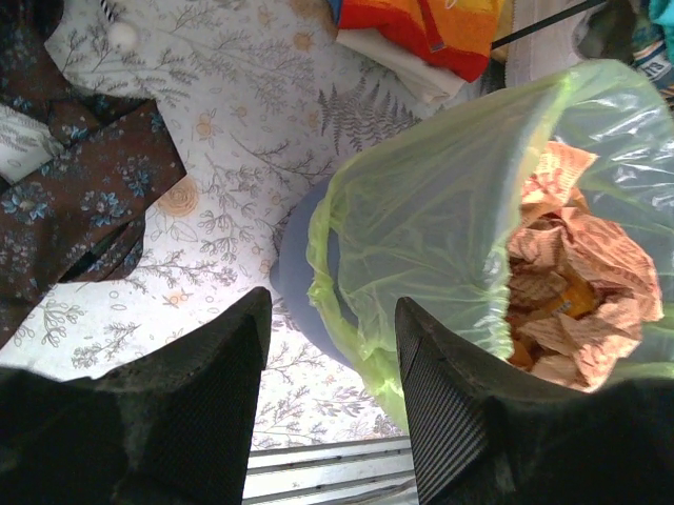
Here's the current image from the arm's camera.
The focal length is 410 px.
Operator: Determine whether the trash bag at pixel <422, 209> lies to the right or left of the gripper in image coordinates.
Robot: right
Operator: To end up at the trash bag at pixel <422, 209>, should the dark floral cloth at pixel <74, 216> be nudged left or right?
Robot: right
